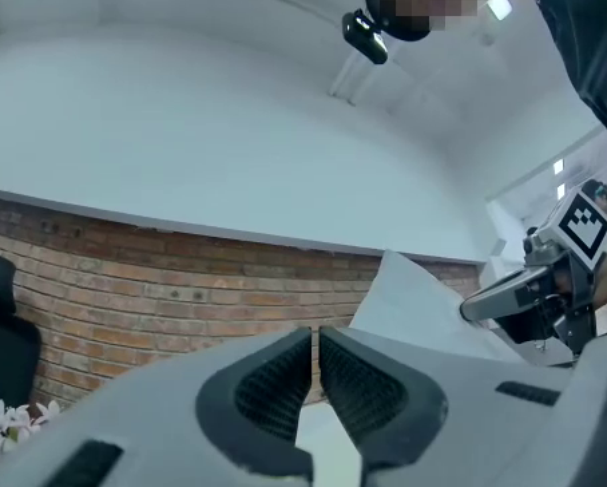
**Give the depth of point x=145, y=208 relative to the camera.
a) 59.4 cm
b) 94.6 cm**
a)

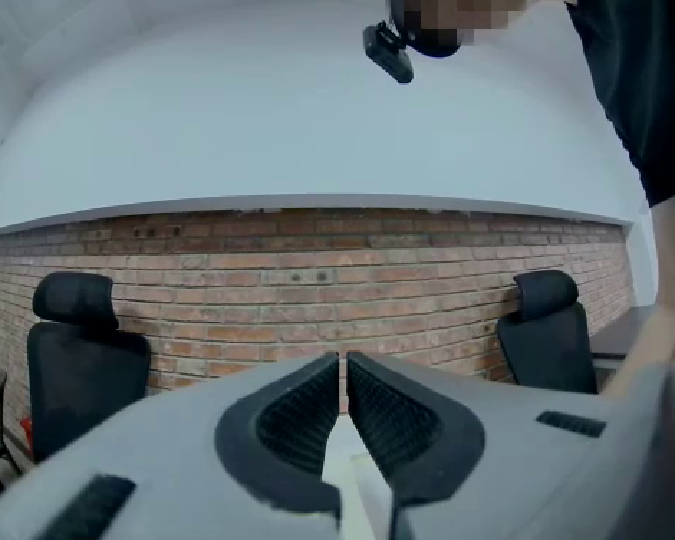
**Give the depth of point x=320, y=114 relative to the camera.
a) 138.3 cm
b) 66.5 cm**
b)

